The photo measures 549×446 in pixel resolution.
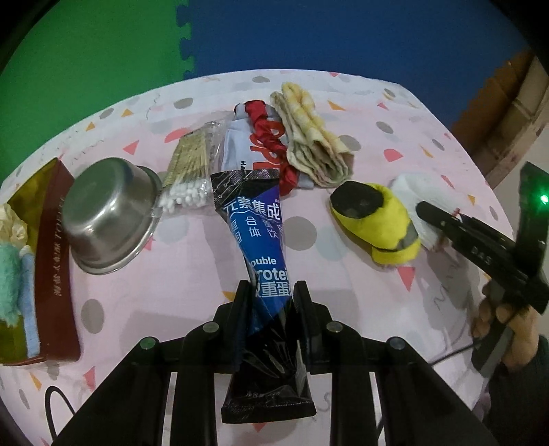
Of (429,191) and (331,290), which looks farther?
(429,191)

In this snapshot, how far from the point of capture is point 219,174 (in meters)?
0.142

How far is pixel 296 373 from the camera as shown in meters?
0.077

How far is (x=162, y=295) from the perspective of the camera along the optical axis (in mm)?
143

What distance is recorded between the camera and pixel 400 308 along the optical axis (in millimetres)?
153

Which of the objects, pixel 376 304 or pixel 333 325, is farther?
pixel 376 304

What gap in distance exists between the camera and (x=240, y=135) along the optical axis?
0.189 meters

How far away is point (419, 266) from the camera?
17.3 cm

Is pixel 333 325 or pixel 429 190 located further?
pixel 429 190

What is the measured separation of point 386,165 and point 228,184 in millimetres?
203

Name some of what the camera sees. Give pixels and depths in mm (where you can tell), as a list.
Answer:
- red scrunchie [271, 143]: 182 mm
- folded dotted towel [309, 133]: 154 mm
- steel bowl [109, 212]: 131 mm
- white tube [240, 143]: 182 mm
- yellow soft pouch [377, 219]: 152 mm
- brown box [51, 257]

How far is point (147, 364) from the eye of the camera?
0.178 feet

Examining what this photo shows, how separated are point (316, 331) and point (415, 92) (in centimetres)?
70.7

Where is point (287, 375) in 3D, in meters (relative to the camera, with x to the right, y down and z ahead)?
(0.006, 0.061, 0.076)

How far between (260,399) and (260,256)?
0.233 feet

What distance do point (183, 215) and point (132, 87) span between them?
0.329 meters

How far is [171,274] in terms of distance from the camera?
15.2cm

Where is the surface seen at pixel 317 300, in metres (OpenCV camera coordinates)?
(0.033, 0.051, 0.153)
